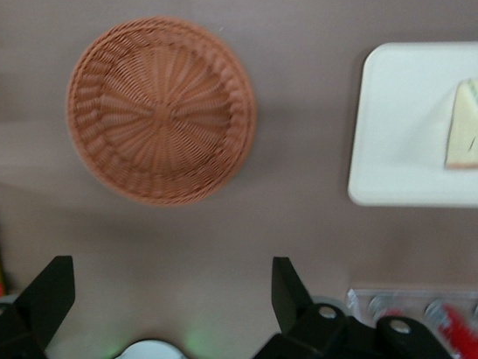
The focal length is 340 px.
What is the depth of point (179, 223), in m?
0.64
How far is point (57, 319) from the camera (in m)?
0.13
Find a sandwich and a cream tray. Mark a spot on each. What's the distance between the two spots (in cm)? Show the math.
Sandwich: pixel (462, 124), depth ≈ 54.1 cm
Cream tray: pixel (399, 123), depth ≈ 55.0 cm
Difference in the image plane ≈ 9.6 cm
Depth difference = 55.0 - 54.1 = 0.9 cm
Straight-line distance = √(difference in the image plane² + depth difference²) = √(9.6² + 0.9²) = 9.6 cm
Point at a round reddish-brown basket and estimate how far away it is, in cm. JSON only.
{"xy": [161, 109], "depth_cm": 56.1}
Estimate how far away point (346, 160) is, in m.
0.58
